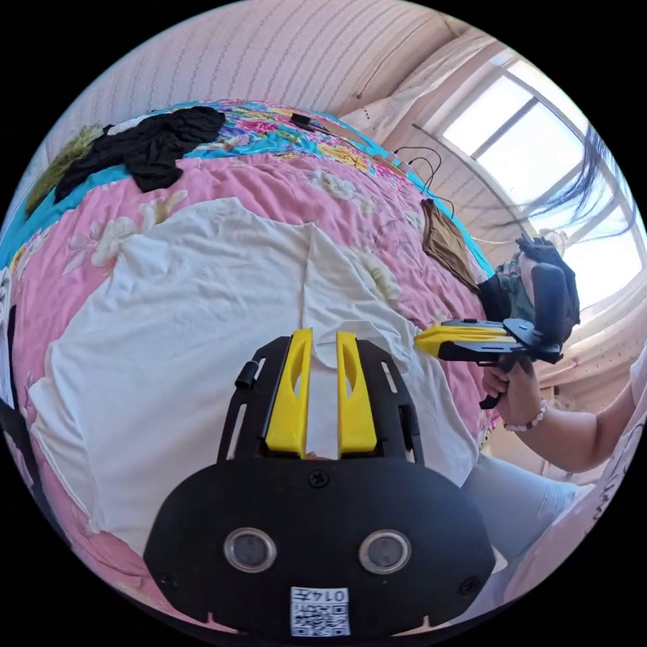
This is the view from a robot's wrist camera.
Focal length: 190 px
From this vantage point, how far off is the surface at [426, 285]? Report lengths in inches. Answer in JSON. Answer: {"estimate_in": 16.7}
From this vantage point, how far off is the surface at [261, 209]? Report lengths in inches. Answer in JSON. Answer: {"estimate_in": 11.4}
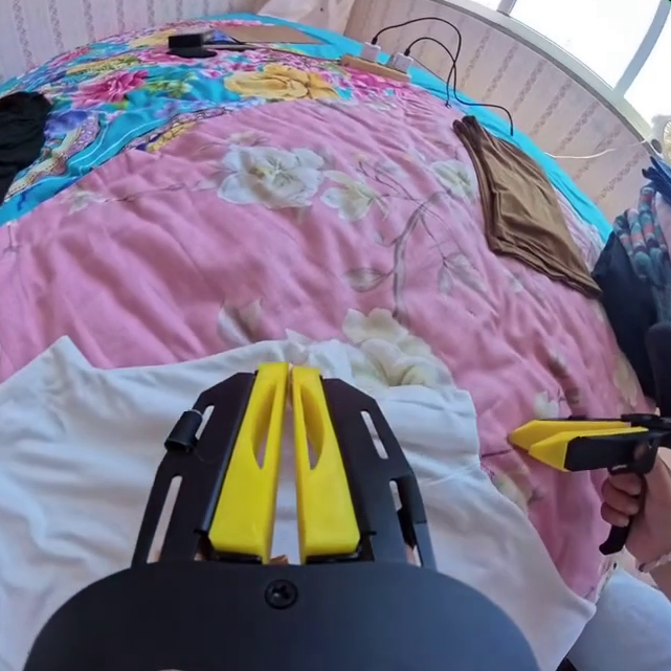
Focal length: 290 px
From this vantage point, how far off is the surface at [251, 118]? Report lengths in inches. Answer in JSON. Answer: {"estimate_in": 15.6}
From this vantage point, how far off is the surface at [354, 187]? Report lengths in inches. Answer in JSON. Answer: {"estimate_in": 13.7}
